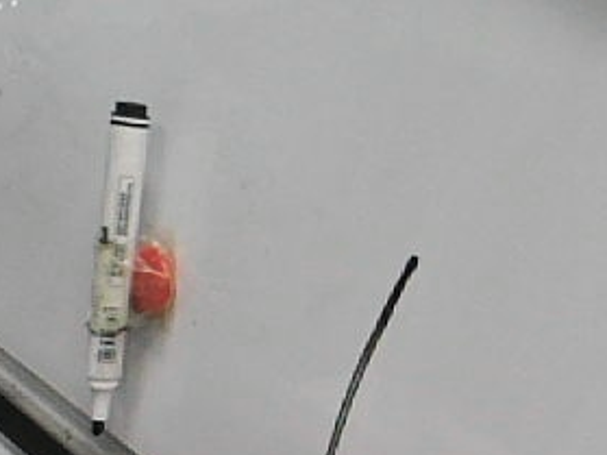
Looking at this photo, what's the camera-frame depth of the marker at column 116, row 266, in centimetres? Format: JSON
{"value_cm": 42.5}
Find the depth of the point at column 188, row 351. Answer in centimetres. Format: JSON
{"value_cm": 42.6}
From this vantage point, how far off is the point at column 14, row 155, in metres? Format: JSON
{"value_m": 0.514}
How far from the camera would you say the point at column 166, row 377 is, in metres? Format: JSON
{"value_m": 0.436}
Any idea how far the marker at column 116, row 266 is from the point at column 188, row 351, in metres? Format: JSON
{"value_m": 0.044}
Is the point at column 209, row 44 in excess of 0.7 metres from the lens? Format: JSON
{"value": false}
